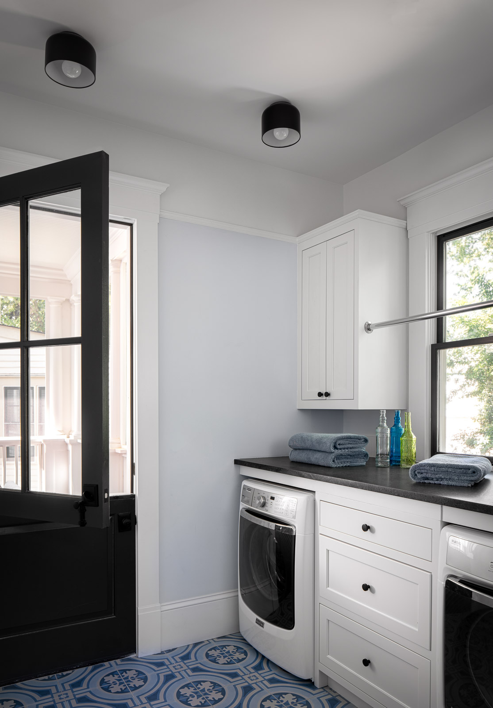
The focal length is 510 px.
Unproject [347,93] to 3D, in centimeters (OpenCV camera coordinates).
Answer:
(47, -121, 238)

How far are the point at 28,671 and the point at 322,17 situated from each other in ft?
9.75

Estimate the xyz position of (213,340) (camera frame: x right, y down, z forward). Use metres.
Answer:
(-0.18, -0.08, 2.87)

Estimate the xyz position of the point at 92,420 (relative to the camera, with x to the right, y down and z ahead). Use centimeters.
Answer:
(-53, 23, 178)

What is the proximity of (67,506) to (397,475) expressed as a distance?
1.35 metres

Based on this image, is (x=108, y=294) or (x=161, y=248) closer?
(x=108, y=294)

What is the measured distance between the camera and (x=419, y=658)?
174 centimetres

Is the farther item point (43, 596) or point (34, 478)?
point (43, 596)

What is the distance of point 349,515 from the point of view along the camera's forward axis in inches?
82.1

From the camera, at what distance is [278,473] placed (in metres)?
2.55

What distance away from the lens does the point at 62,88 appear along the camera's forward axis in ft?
7.74

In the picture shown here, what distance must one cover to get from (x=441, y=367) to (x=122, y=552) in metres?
1.89

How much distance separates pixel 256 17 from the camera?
6.25 feet

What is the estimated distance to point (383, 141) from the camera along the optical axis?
2.84 meters

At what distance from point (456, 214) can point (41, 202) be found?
6.40ft

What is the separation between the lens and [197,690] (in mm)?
2193

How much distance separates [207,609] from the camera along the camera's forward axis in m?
2.73

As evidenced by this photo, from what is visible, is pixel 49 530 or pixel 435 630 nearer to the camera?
pixel 435 630

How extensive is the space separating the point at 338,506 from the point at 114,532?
1.13 meters

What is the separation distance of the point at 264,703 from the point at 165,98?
2699mm

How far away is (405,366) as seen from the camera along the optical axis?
9.36ft
